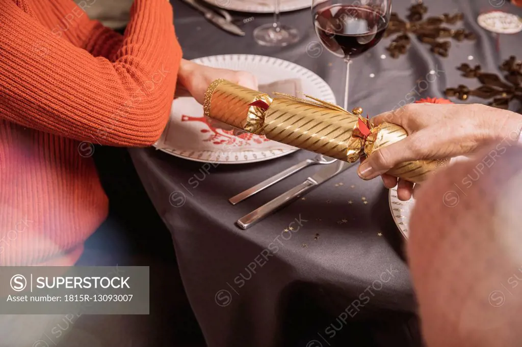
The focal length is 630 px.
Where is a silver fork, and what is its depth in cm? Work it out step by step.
Pixel: (280, 177)
Edges: (230, 201), (333, 158)
Apparent span = √((333 - 230)² + (201 - 158)²) = 112 px
Real span ≈ 15.0 cm
Depth = focal length · real span / apparent span = 630 · 15.0 / 112 = 84.4 cm
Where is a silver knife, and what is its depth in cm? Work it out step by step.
Pixel: (293, 194)
Edges: (239, 226), (354, 163)
Apparent span = √((354 - 239)² + (226 - 163)²) = 131 px
Real span ≈ 17.1 cm
Depth = focal length · real span / apparent span = 630 · 17.1 / 131 = 82.2 cm
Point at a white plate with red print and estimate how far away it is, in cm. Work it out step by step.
Pixel: (223, 142)
Edges: (168, 152), (310, 71)
Apparent span = √((310 - 168)² + (152 - 71)²) = 163 px
Real span ≈ 24.1 cm
Depth = focal length · real span / apparent span = 630 · 24.1 / 163 = 93.1 cm
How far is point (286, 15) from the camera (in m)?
1.209
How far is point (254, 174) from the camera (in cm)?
86.6
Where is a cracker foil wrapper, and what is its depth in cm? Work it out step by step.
Pixel: (310, 125)
Edges: (205, 96), (443, 165)
Apparent span = √((443 - 205)² + (165 - 96)²) = 248 px
Real span ≈ 29.5 cm
Depth = focal length · real span / apparent span = 630 · 29.5 / 248 = 74.9 cm
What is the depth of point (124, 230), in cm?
130.7
